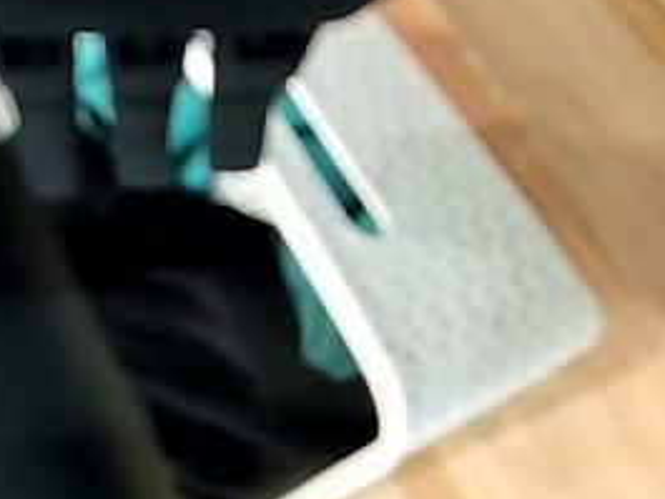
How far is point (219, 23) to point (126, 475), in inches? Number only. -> 1.8
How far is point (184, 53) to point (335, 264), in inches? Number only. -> 6.6
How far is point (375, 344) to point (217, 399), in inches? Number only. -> 4.3
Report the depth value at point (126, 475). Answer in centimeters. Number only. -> 7.5
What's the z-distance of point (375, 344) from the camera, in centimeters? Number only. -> 27.4
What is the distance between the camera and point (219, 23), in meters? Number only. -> 0.072
